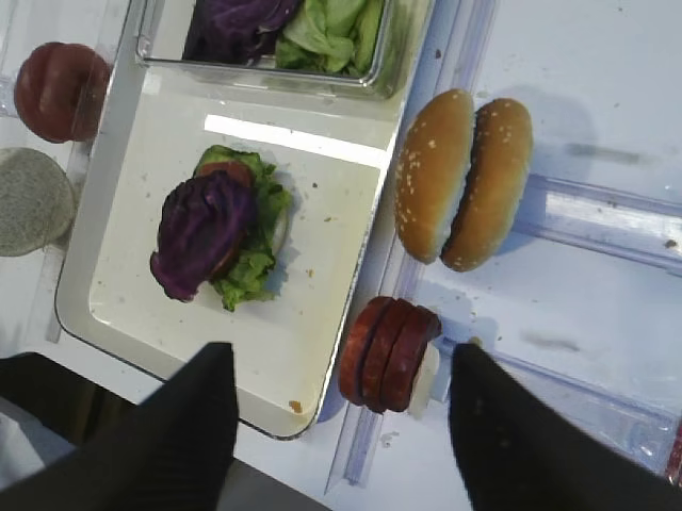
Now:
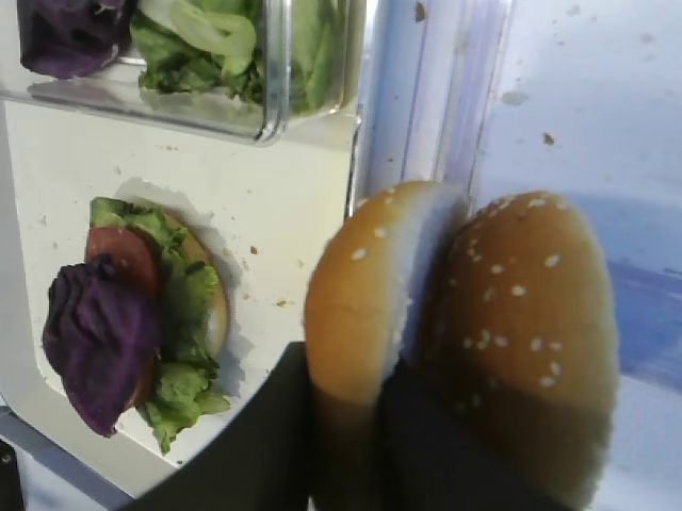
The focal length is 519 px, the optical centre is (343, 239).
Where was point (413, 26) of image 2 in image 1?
[434, 60]
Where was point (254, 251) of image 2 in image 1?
[315, 186]
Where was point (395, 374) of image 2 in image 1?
on the gripper
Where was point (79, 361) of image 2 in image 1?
[191, 232]
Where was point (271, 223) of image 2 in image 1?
[331, 166]
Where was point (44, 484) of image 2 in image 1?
[17, 457]
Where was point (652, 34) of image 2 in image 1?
[547, 67]
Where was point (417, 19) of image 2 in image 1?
[436, 57]
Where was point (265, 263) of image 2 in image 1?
[321, 193]
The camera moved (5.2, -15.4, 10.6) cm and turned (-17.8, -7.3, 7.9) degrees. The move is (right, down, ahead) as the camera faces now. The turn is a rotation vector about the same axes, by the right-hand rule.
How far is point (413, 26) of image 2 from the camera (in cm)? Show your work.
Same point in image 1: (434, 60)
Lens distortion: small
Without the rotation = (434, 60) rotated by (17.8, 7.3, -7.9) degrees = (484, -179)
Shift in y = -179 - 26 = -205 px
Pixels from centre = -179 - 239 = -418 px
Depth = (focal length * move down - pixels from centre * move ahead) / shift = (519 * (-15.4) - (-418) * 10.6) / (-205) = (-7992.6 - (-4430.8)) / (-205) = -3561.8 / (-205) = 17.4 cm
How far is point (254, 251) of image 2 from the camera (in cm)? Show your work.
Same point in image 1: (315, 186)
Lens distortion: small
Without the rotation = (315, 186) rotated by (17.8, 7.3, -7.9) degrees = (363, 12)
Shift in y = 12 - 251 = -239 px
Pixels from centre = 12 - 239 = -227 px
Depth = (focal length * move down - pixels from centre * move ahead) / shift = (519 * (-15.4) - (-227) * 10.6) / (-239) = (-7992.6 - (-2406.2)) / (-239) = -5586.4 / (-239) = 23.4 cm
